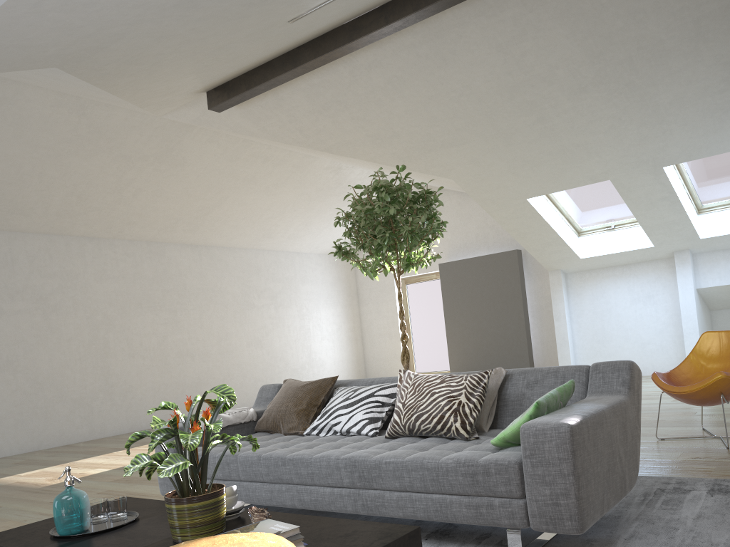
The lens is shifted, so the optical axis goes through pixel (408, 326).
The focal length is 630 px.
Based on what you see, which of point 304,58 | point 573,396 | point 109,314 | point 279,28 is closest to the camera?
point 573,396

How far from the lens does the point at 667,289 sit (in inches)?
355

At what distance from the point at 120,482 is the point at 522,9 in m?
5.02

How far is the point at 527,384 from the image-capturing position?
316cm

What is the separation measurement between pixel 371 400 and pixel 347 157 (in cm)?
485

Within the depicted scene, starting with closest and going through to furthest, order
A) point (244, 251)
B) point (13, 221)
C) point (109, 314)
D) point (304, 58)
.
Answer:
1. point (304, 58)
2. point (13, 221)
3. point (109, 314)
4. point (244, 251)

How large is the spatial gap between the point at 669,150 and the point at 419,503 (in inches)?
218

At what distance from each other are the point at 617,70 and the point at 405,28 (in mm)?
1935

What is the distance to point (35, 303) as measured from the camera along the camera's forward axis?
8.08 meters

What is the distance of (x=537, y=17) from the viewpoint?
5221 millimetres

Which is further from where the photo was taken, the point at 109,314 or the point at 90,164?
the point at 109,314

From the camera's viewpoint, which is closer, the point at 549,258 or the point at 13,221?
the point at 13,221

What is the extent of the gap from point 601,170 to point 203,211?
564 cm

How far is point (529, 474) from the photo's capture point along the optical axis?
2.31m

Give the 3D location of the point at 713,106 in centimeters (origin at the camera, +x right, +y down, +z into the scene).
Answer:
(288, -208, 598)

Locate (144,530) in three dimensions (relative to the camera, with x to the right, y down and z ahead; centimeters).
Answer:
(-92, 71, 220)

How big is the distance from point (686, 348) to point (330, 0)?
6.67 metres

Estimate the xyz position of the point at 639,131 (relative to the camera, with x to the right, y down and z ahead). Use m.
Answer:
(2.35, -1.98, 6.45)

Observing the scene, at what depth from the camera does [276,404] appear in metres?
3.88

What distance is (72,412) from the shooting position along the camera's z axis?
8.32m

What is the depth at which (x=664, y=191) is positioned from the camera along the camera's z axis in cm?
741

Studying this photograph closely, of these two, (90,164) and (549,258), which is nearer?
(90,164)

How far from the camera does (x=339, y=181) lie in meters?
10.2
